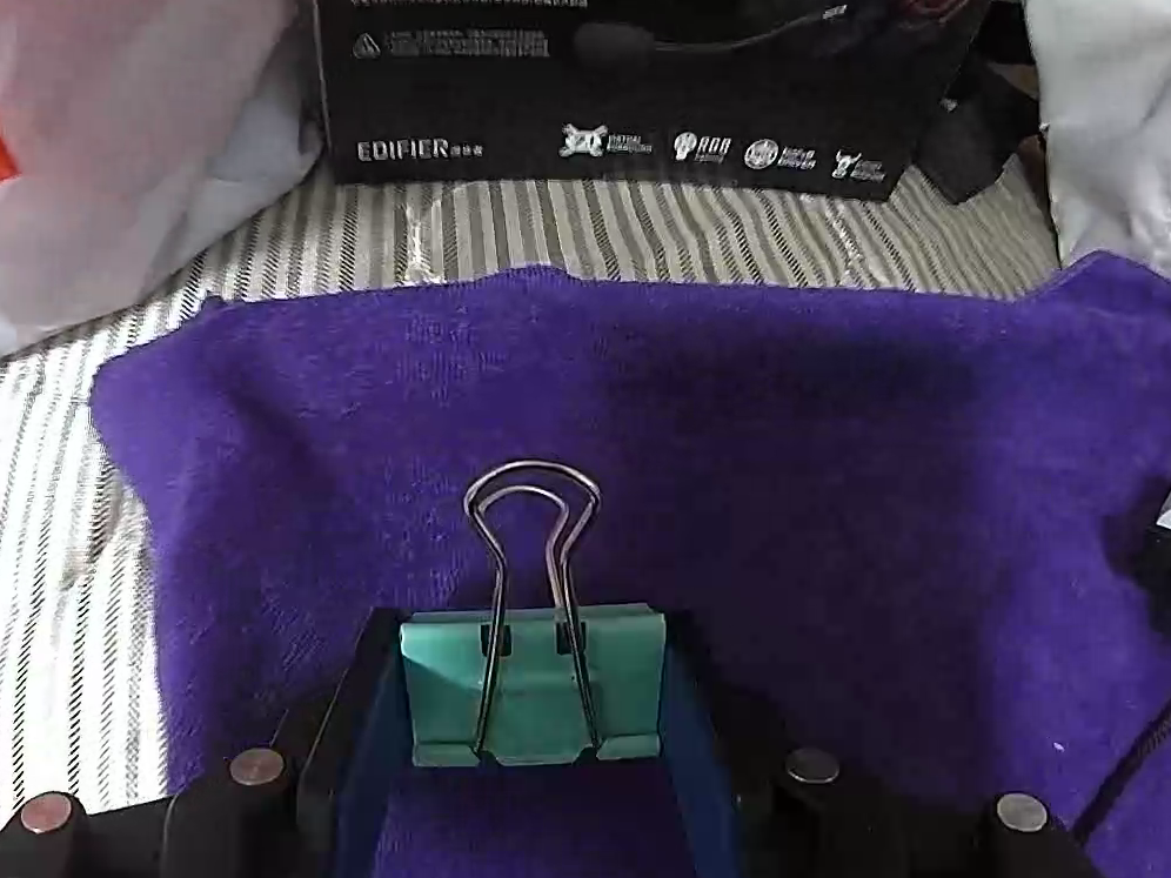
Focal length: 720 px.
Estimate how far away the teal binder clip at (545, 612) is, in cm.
11.3
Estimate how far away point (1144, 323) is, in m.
0.181
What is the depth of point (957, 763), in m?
0.139
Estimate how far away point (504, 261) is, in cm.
21.3
